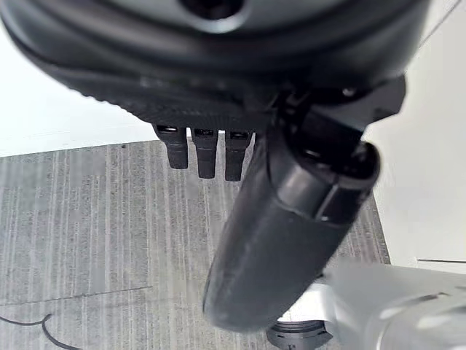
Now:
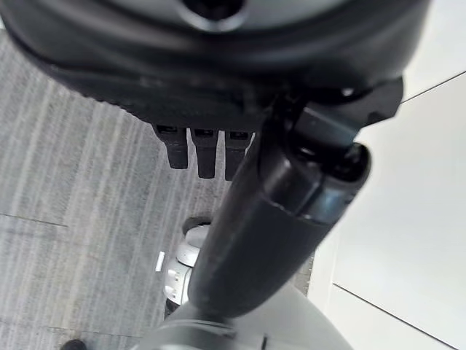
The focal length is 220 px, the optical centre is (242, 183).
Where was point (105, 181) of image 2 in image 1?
[170, 237]
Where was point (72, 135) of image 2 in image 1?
[134, 210]
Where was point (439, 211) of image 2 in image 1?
out of view
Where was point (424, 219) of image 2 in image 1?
out of view
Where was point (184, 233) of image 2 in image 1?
hidden
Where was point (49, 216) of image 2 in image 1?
[136, 282]
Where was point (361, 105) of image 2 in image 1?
on the gripper
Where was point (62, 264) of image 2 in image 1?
[157, 322]
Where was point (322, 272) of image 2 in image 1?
[400, 255]
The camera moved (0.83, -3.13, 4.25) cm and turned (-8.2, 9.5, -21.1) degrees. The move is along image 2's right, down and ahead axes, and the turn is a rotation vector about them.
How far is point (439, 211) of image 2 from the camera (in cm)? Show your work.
Same point in image 1: out of view, so can't triangulate
Depth by eye ≈ 36.8 cm
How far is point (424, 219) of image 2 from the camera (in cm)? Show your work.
Same point in image 1: out of view, so can't triangulate
Depth by eye ≈ 38.9 cm
